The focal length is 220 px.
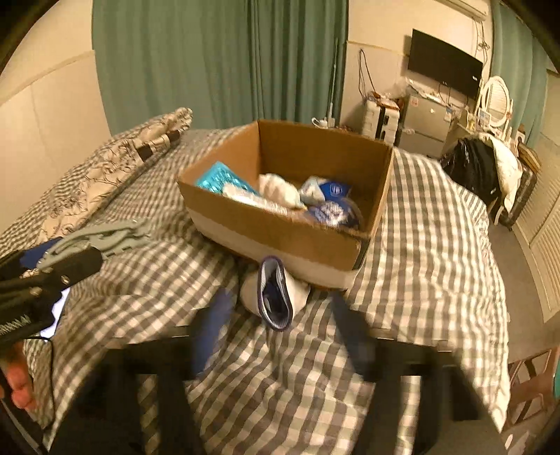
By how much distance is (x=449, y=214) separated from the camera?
24.2cm

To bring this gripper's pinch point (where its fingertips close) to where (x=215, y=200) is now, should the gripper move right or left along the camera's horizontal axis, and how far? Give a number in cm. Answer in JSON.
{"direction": "left", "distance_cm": 6.4}

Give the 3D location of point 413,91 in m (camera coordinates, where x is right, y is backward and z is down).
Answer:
(1.043, -1.164, -1.119)

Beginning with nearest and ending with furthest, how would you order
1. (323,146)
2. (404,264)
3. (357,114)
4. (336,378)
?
1. (336,378)
2. (404,264)
3. (323,146)
4. (357,114)

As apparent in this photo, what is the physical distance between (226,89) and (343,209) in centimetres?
179.1

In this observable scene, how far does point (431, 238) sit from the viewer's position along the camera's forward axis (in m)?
0.240

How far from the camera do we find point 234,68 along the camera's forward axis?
145.0cm

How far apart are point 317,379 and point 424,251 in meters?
0.200

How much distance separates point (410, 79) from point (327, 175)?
1862 millimetres

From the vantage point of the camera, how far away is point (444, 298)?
0.172 metres

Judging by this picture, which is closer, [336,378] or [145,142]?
[336,378]

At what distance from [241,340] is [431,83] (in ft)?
7.177

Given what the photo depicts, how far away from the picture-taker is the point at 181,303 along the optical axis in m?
0.213

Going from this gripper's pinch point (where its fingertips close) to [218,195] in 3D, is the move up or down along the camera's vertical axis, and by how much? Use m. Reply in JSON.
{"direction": "up", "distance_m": 0.074}

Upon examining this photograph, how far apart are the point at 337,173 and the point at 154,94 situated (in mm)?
1185

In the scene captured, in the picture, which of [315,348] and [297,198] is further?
[297,198]

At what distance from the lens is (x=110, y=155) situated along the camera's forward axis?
1.361 ft

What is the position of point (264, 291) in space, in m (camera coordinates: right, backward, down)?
(-0.013, -0.176, 0.047)

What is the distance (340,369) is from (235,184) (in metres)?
0.240

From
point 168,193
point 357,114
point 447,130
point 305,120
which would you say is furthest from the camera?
point 305,120

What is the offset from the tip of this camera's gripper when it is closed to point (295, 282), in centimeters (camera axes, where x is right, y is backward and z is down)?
(1.6, -10.2, 1.5)

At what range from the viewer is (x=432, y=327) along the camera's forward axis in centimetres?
15.7

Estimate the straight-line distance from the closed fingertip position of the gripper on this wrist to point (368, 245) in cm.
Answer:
8.2

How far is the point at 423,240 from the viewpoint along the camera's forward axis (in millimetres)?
242

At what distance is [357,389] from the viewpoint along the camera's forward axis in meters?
0.132

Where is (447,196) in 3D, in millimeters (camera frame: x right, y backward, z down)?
(255, -252, -59)

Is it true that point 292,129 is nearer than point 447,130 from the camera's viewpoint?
Yes
